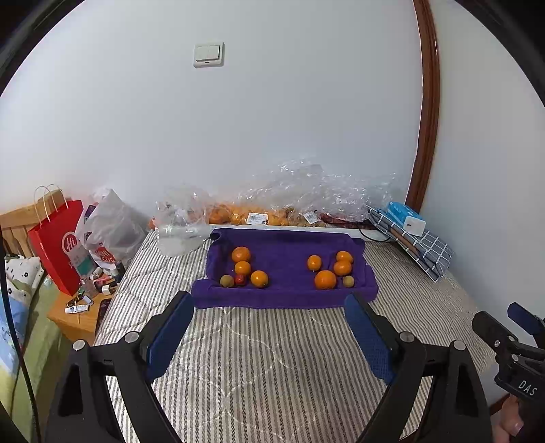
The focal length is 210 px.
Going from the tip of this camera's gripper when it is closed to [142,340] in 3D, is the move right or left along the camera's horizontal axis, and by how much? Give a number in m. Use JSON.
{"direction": "left", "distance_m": 0.052}

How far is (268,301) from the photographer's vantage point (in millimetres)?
357

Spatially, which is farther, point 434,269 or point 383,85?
point 383,85

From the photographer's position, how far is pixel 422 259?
1.481ft

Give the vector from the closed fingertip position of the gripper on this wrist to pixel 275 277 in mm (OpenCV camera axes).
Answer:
(13, 51, 300)

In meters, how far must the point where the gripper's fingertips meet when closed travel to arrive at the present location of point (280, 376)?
0.208

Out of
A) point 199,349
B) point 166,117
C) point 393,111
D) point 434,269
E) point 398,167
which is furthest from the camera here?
point 398,167

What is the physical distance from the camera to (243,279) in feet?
1.306

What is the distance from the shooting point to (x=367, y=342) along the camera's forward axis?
0.266 feet

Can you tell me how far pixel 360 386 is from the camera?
0.757 ft

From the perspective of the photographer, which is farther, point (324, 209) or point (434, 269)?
point (324, 209)

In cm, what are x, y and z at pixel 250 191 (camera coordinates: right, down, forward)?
(-5.9, -14.0, 63.9)

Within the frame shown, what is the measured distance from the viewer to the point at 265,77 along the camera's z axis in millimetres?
482

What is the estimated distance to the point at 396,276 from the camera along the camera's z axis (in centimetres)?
44.9

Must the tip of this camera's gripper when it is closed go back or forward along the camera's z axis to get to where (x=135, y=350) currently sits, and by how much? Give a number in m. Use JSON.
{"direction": "back", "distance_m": 0.069}

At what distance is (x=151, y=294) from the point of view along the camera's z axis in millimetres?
365

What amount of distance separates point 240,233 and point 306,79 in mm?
502

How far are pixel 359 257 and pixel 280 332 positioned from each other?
0.855 feet

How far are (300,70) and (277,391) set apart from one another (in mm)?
757

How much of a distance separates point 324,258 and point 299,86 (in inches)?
19.85

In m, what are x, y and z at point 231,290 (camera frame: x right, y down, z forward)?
(-0.066, 0.094, 0.352)

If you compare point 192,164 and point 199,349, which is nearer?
point 199,349

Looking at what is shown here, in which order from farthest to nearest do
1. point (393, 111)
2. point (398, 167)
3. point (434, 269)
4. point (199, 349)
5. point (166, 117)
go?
1. point (398, 167)
2. point (393, 111)
3. point (166, 117)
4. point (434, 269)
5. point (199, 349)

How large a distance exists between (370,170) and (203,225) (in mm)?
596

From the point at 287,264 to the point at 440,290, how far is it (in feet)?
1.381

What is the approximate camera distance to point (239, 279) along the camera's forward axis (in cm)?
39.6

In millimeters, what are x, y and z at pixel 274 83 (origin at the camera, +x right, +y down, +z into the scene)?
(15, -448, 495)
